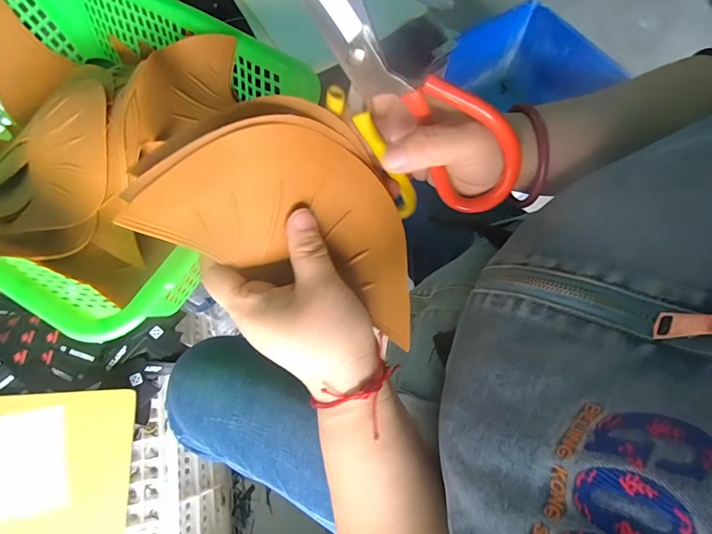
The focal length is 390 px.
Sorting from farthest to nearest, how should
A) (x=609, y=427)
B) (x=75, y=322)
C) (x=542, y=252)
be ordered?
1. (x=75, y=322)
2. (x=542, y=252)
3. (x=609, y=427)

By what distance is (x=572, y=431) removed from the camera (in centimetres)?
16.4

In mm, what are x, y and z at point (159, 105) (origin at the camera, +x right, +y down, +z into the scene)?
(-169, -139, 338)

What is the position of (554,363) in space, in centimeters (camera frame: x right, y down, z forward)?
(9.4, 4.6, 18.7)

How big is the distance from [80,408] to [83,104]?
1.324 ft

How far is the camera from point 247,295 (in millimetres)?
223

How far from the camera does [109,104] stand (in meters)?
0.353

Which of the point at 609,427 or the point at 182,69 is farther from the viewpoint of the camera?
the point at 182,69

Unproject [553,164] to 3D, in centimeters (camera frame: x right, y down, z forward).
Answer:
(13.7, -7.1, 27.3)

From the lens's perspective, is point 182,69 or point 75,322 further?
point 182,69

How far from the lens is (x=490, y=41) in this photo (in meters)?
1.027

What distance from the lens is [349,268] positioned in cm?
25.6

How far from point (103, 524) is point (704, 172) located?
28.03 inches

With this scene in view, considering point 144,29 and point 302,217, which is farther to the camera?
point 144,29

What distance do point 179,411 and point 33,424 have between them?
0.255 meters

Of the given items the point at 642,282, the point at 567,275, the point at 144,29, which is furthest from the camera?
the point at 144,29

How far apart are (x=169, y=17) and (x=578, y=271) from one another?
0.436m

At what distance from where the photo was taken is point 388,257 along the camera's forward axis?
252 millimetres

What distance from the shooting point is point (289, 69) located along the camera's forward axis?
0.363 meters

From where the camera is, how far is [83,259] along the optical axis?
35.4 centimetres

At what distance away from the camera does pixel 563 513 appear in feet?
0.509

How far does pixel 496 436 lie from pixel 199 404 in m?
0.316
